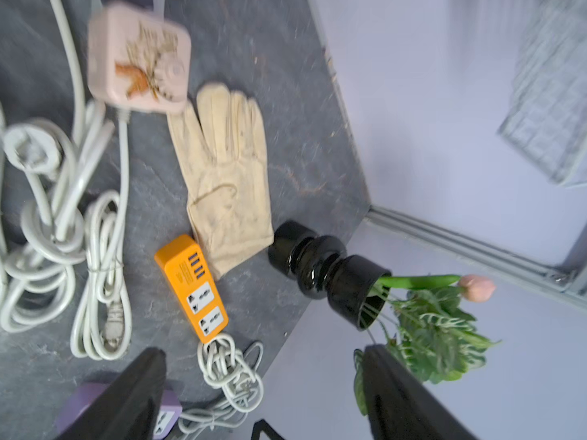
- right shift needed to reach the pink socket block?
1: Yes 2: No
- 2
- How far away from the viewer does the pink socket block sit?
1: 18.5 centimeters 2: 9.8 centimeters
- 1
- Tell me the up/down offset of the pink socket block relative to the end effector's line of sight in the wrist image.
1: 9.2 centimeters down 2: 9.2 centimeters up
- 2
